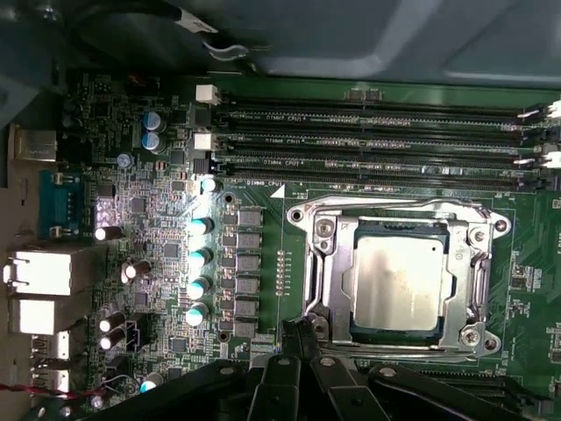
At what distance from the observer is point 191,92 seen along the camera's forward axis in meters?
0.16

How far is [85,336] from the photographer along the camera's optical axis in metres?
0.17

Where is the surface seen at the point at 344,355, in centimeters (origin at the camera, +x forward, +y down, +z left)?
(15.9, 6.4, -3.0)

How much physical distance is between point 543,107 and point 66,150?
7.94 inches

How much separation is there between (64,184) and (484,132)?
7.63 inches

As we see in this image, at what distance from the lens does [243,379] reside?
0.10 meters

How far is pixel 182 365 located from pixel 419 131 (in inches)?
6.19

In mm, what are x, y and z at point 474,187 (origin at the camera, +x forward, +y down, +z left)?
(158, -14, -90)

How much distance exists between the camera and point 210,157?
15.1 cm

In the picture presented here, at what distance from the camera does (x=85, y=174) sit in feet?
0.54

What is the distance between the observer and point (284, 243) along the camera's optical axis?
163 millimetres

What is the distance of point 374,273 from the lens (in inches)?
6.11

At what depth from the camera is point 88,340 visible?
168mm

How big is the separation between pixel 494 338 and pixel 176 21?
188 mm

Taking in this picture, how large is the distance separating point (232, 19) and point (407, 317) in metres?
0.14

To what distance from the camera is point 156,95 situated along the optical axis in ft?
0.53

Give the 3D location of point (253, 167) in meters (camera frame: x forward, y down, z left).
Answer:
(0.158, -0.022, 0.011)

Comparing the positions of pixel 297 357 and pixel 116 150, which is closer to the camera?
pixel 297 357

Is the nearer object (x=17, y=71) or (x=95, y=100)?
(x=17, y=71)

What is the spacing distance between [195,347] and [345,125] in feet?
0.41

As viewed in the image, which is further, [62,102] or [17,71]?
[62,102]
